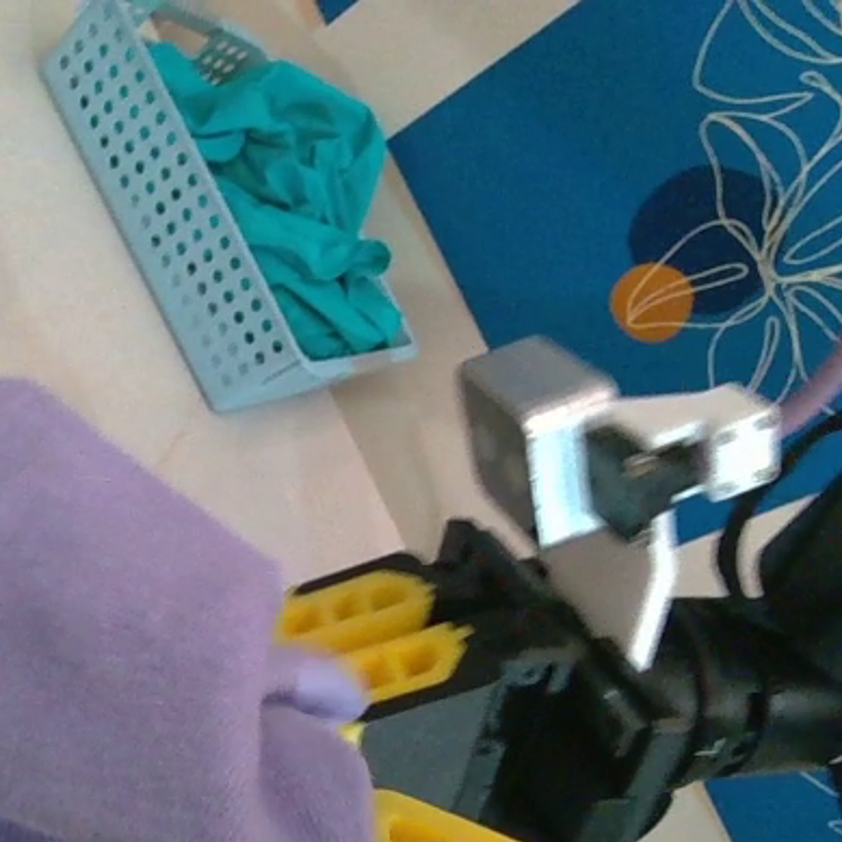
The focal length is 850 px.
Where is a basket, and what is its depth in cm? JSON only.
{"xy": [154, 182], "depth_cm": 55.0}
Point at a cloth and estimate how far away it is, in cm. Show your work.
Location: (288, 146)
Edge pixels: (253, 68), (392, 340)
Span in pixels = sqrt((392 - 253)^2 + (340 - 68)^2) = 305 px
Real span: about 22.4 cm
Depth = focal length * real span / span in pixels = 850 * 22.4 / 305 = 62.4 cm
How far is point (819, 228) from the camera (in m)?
0.608
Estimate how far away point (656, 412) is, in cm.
18.8
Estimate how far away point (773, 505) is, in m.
0.655
